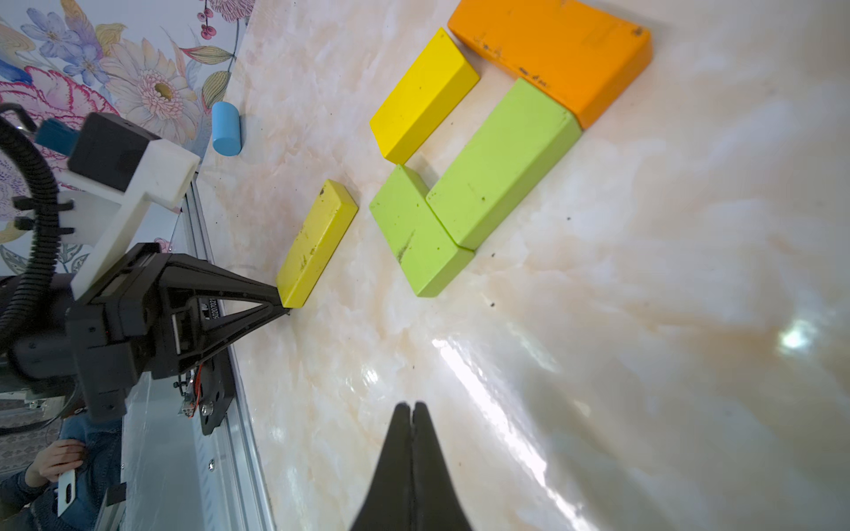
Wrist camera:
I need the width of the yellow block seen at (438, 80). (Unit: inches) about 1.3 inches
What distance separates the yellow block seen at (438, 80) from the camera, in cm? about 14.5 centimeters
